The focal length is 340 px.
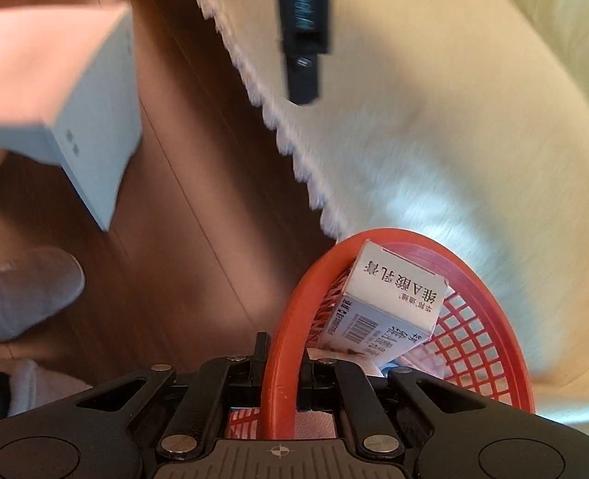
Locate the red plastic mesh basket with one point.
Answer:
(474,339)

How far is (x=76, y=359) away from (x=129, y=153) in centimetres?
39.1

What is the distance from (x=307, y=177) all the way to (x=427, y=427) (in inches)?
18.91

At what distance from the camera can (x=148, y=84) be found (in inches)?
24.06

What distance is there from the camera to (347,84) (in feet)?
1.25

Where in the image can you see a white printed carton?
(391, 307)

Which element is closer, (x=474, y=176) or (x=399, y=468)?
(x=399, y=468)

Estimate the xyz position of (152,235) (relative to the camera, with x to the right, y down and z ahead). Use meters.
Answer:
(-0.250, -0.010, 0.541)

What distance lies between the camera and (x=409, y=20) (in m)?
0.32

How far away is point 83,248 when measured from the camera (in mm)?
510

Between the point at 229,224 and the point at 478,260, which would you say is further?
the point at 229,224

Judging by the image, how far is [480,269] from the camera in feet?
1.11

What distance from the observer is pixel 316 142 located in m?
0.48

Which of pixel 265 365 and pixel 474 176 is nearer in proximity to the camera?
pixel 265 365

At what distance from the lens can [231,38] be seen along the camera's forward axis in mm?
538

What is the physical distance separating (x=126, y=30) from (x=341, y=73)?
29.4 centimetres

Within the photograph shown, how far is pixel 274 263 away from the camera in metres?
0.57

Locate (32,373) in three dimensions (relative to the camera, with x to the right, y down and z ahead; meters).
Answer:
(-0.392, 0.193, 0.345)

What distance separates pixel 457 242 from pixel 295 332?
31.5 centimetres
